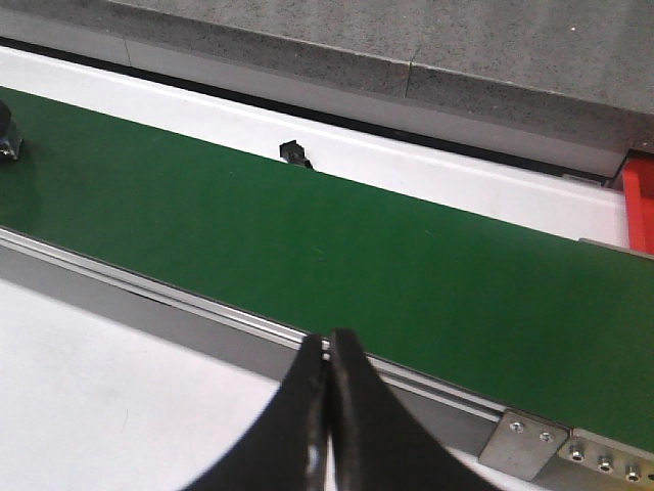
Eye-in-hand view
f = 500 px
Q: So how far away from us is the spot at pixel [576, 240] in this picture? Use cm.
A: 36.5
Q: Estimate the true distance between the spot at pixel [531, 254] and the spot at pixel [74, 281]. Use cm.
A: 32.4
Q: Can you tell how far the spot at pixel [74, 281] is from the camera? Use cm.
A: 36.1
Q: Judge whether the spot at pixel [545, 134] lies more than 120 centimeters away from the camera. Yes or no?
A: No
